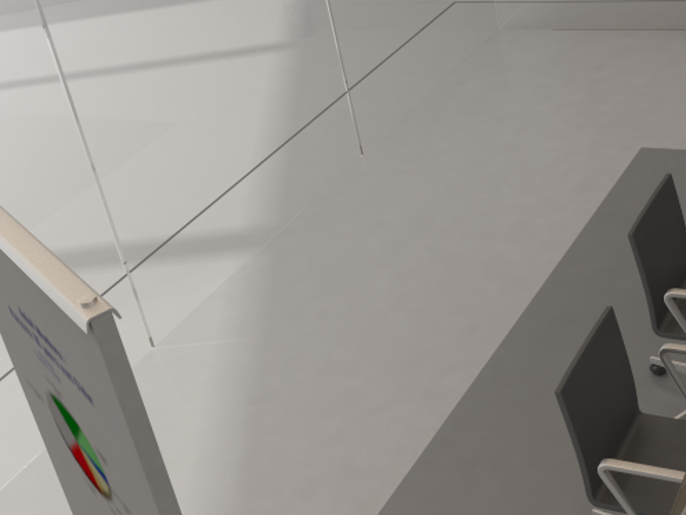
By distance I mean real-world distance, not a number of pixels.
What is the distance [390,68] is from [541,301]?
2.27m

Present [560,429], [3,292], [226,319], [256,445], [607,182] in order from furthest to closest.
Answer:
1. [607,182]
2. [226,319]
3. [256,445]
4. [560,429]
5. [3,292]

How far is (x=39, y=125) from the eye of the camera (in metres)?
4.76

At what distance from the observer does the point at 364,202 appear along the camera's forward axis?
6263 millimetres

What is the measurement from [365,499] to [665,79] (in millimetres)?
3571

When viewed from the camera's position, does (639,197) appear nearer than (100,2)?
No

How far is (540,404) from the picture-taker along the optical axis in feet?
14.8

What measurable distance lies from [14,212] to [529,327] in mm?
2069

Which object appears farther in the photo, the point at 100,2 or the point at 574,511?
the point at 100,2

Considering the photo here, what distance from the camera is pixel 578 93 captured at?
6891 millimetres

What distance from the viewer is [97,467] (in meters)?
1.85

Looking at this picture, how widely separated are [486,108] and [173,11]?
2.27 meters

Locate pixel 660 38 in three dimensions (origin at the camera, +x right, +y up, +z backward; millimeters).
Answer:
(1934, 1336, -7357)

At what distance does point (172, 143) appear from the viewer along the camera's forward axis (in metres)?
5.42

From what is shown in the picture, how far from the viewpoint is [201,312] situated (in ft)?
18.5

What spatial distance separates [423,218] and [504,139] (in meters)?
0.88

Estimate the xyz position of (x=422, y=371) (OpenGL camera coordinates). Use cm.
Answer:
(32, -45, -487)

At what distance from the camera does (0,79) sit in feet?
15.0

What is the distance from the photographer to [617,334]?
3.56m

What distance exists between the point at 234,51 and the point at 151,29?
58cm

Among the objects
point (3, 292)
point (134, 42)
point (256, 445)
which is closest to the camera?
point (3, 292)

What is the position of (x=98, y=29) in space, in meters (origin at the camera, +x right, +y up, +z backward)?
(-0.99, 0.92, -4.97)

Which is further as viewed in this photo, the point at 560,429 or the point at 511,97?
the point at 511,97
